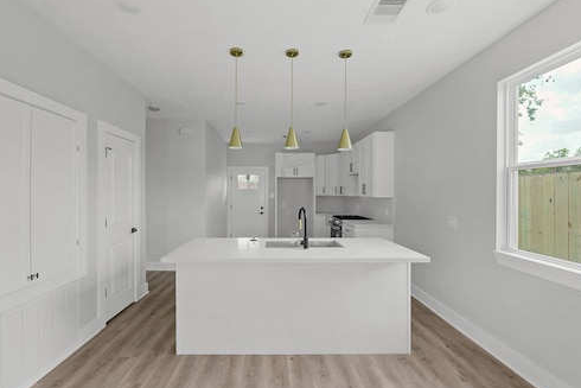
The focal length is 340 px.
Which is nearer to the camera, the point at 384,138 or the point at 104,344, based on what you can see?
the point at 104,344

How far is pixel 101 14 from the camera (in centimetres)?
236

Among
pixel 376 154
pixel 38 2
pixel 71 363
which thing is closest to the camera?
pixel 38 2

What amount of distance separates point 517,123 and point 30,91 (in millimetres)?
3696

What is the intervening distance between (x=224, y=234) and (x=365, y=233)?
3.63 m

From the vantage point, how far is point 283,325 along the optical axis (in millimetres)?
2896

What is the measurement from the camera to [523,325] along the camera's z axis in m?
2.61

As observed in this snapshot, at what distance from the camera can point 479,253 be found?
3.18 meters

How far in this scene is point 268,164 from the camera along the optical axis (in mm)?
8417

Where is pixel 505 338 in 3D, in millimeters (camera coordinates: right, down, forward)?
(1714, 1156, 2797)

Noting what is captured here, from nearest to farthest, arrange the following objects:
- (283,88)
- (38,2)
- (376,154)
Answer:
(38,2), (283,88), (376,154)

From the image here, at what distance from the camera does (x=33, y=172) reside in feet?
7.50

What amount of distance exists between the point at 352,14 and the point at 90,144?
255 centimetres

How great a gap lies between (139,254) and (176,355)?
5.76ft

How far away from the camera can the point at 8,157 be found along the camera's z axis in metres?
2.07

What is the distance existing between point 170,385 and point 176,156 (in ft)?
13.1

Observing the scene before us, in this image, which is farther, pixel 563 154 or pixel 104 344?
pixel 104 344

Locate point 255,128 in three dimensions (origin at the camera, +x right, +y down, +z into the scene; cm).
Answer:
(-69, -127, 654)

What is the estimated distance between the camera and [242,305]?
287cm

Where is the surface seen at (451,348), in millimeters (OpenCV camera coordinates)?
(1409, 1358, 3058)

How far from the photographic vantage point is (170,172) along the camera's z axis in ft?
18.6

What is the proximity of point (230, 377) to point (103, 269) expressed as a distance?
1.80 m

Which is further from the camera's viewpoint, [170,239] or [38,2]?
[170,239]
